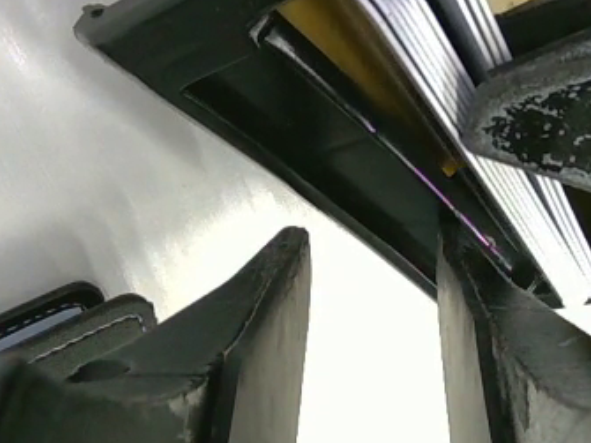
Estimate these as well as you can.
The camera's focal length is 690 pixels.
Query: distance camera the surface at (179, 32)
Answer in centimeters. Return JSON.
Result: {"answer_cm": 9.7}
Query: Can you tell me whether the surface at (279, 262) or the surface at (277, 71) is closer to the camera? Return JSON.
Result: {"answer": "surface at (277, 71)"}
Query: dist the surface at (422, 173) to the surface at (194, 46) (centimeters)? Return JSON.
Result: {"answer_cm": 4.4}
